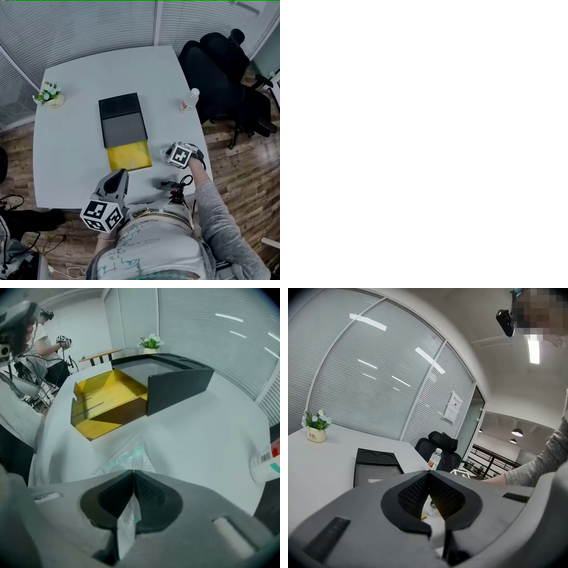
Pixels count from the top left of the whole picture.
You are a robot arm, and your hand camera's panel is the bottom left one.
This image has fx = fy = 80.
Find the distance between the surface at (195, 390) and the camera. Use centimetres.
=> 20.1
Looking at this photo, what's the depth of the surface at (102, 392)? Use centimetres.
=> 22.9
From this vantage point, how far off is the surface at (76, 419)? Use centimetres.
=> 11.5
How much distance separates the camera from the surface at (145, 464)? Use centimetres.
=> 11.5
